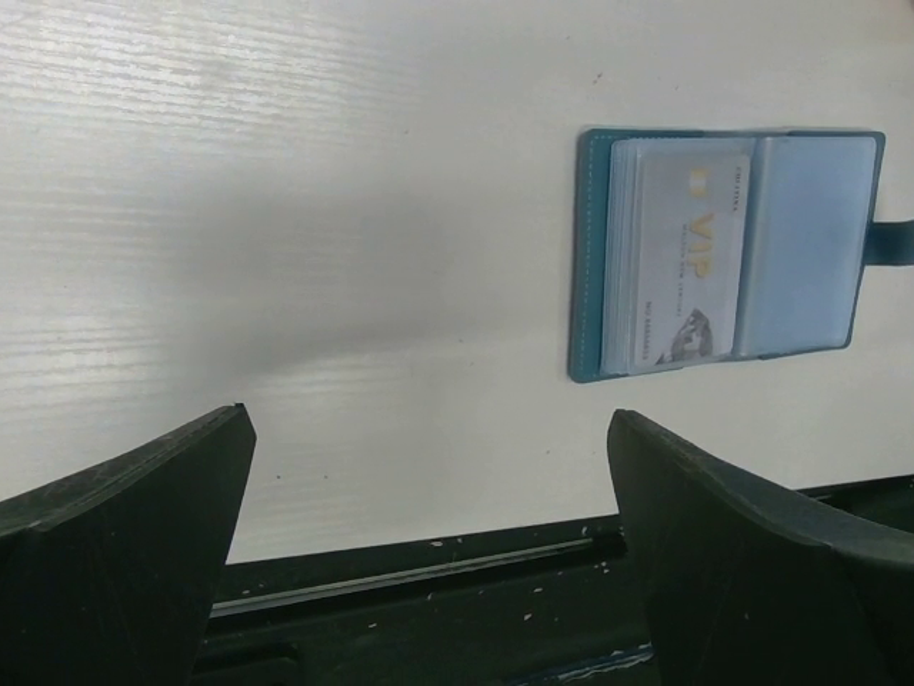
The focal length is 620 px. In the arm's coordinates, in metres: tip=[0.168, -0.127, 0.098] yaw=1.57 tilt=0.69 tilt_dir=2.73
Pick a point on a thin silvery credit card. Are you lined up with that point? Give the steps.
Thin silvery credit card: pixel (693, 185)
Spot straight below the gripper: (364, 332)
Gap right in the image: about 0.133 m
Gap up in the image: about 0.054 m
Image right, in the arm's axes = (cos(yaw), sin(yaw)) = (cos(1.57), sin(1.57)) = (0.001, 1.000)
Image up, in the arm's axes = (-sin(yaw), cos(yaw)) = (-1.000, 0.001)
Move = gap right * image right + gap up * image up = 0.133 * (0.001, 1.000) + 0.054 * (-1.000, 0.001) = (-0.054, 0.133) m
Target = tip + move = (0.168, -0.127) + (-0.054, 0.133) = (0.114, 0.006) m
Distance to move = sqrt((-0.054)^2 + 0.133^2) = 0.144 m
Lined up (within 0.02 m)? 0.144 >= 0.02, so no
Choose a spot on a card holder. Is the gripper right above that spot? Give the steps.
Card holder: pixel (730, 236)
Spot straight below the gripper: (364, 332)
Gap right in the image: about 0.156 m
Gap up in the image: about 0.033 m
Image right, in the arm's axes = (cos(yaw), sin(yaw)) = (cos(1.57), sin(1.57)) = (0.001, 1.000)
Image up, in the arm's axes = (-sin(yaw), cos(yaw)) = (-1.000, 0.001)
Move = gap right * image right + gap up * image up = 0.156 * (0.001, 1.000) + 0.033 * (-1.000, 0.001) = (-0.033, 0.156) m
Target = tip + move = (0.168, -0.127) + (-0.033, 0.156) = (0.135, 0.029) m
Distance to move = sqrt((-0.033)^2 + 0.156^2) = 0.159 m
Lined up (within 0.02 m)? 0.159 >= 0.02, so no
